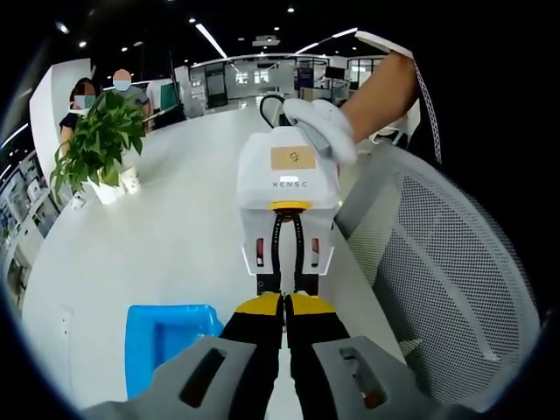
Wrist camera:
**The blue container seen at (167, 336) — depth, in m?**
0.162m

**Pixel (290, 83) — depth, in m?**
4.474m

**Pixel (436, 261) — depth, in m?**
0.177m

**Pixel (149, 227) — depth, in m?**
0.320m

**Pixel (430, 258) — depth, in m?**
0.186m

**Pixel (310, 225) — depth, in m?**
0.164m

